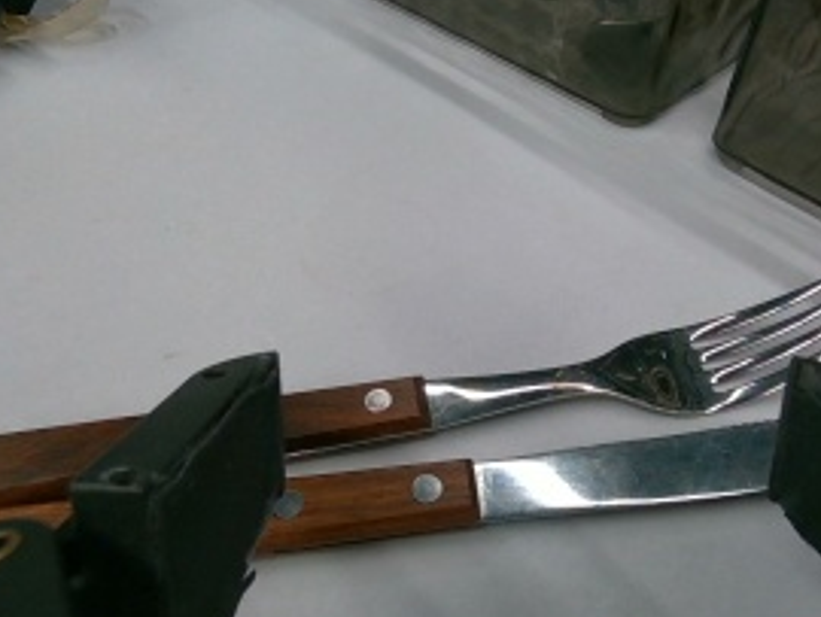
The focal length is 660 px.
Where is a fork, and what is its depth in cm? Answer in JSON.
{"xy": [697, 369], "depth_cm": 15.3}
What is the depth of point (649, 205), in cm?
19.2
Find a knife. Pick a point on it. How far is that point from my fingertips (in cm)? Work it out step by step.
Where the fingertips would meet: pixel (514, 379), depth ≈ 11.2 cm
Knife: pixel (378, 503), depth ≈ 12.8 cm
Ahead = object depth − fingertip depth = 12.8 − 11.2 = 1.6 cm
Right of the fingertips ≈ -2.5 cm
Down from the fingertips ≈ 2.5 cm
Total distance = √(ahead² + right² + down²) = √(1.6² + (-2.5)² + 2.5²) = 3.9 cm
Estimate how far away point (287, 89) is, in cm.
23.4
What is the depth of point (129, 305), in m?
0.173
